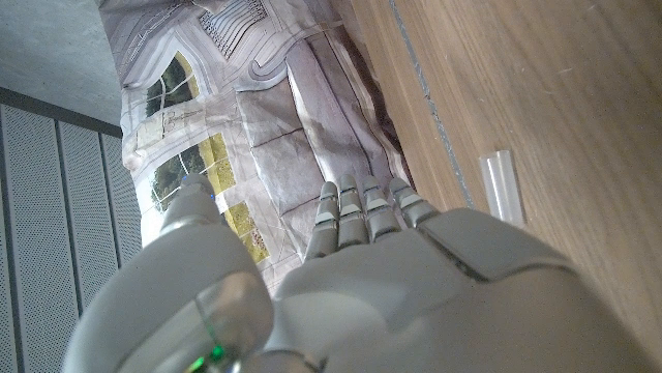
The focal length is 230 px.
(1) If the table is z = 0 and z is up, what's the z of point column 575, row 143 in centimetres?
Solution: It's 0.0cm up.
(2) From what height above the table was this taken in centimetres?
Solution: It's 12.4cm up.
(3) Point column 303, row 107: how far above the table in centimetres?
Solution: It's 20.6cm up.
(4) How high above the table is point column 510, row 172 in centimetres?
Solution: Its height is 0.0cm.
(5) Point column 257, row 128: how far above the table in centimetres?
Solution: It's 33.8cm up.
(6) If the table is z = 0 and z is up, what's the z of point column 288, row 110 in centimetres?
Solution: Its height is 25.0cm.
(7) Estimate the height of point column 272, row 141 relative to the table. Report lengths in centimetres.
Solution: It's 30.4cm up.
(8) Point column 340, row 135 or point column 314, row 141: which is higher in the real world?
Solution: It's point column 314, row 141.
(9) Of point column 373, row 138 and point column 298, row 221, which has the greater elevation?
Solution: It's point column 298, row 221.
